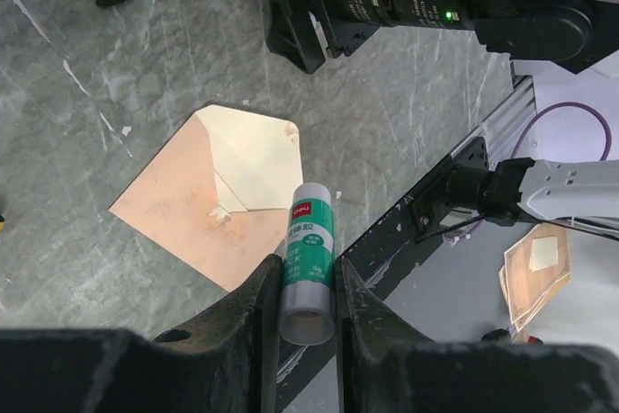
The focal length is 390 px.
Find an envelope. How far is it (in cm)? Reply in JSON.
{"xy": [205, 202], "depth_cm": 37.2}
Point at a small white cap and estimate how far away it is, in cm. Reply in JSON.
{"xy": [305, 312], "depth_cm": 12.2}
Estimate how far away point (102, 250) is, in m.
0.325
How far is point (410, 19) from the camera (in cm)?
26.0
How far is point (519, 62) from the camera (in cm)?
70.1
